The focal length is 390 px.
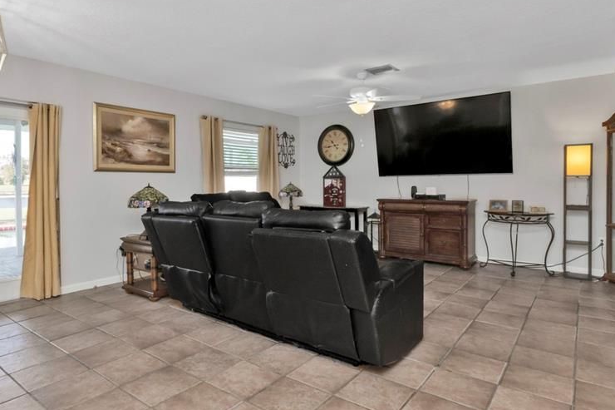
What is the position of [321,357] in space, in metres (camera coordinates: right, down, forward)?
(0.09, 1.09, 2.80)

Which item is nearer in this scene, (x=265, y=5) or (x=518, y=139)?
(x=265, y=5)

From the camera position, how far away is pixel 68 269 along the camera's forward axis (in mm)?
4298

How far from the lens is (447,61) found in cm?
445

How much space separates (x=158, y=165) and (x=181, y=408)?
12.4ft

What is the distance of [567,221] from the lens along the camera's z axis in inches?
214

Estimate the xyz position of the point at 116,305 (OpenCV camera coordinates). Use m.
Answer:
(-1.98, 1.04, 3.88)

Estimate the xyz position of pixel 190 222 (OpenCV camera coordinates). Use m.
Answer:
(-0.98, 0.15, 3.18)

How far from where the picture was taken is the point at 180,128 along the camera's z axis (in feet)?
18.1

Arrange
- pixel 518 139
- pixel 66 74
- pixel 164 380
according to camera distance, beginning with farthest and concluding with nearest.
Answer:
1. pixel 518 139
2. pixel 66 74
3. pixel 164 380

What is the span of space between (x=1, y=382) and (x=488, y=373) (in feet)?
10.2

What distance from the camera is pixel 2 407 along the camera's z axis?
2.05m

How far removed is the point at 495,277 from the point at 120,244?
482 centimetres

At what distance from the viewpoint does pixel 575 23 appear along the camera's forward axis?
3500 millimetres

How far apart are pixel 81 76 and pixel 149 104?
891 millimetres

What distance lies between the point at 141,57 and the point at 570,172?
17.4ft

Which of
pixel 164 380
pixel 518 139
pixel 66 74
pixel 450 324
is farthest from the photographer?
pixel 518 139

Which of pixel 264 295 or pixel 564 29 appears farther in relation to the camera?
pixel 564 29

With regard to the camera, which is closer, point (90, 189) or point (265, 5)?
point (265, 5)

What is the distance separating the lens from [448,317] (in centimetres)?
367

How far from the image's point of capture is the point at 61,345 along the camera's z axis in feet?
9.41

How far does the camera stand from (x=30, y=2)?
8.93 ft

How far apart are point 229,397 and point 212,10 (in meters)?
2.77
